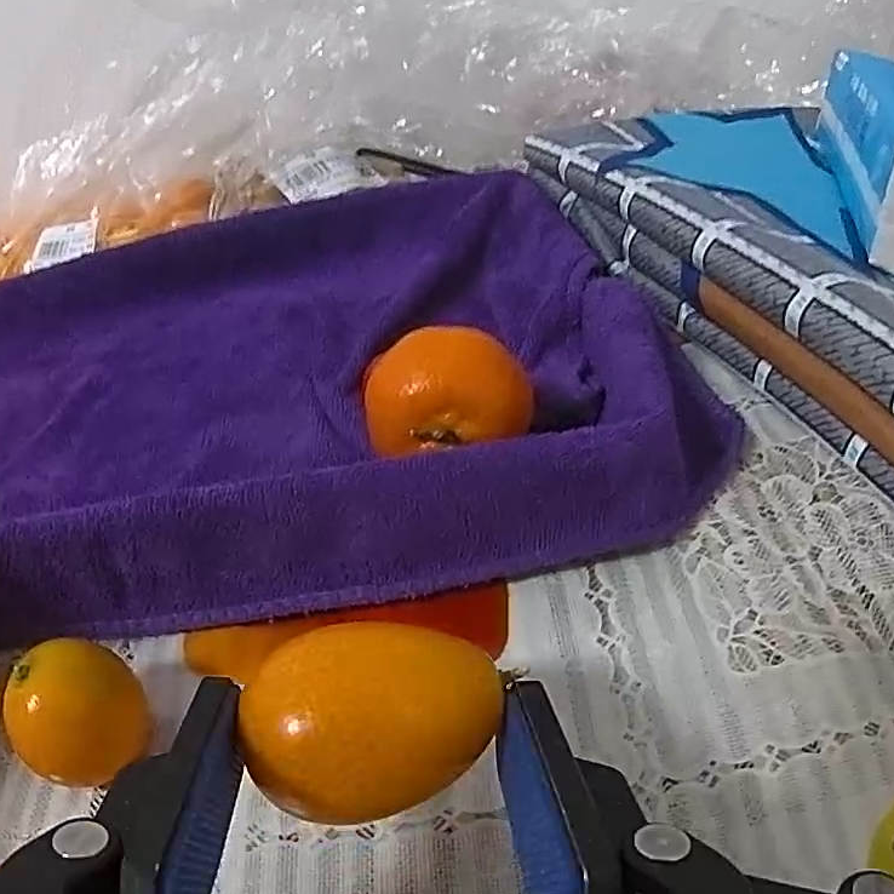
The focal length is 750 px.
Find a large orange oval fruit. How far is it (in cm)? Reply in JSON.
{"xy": [359, 722], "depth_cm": 10.3}
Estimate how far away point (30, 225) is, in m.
0.417
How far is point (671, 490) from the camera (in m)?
0.170
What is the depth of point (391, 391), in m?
0.182
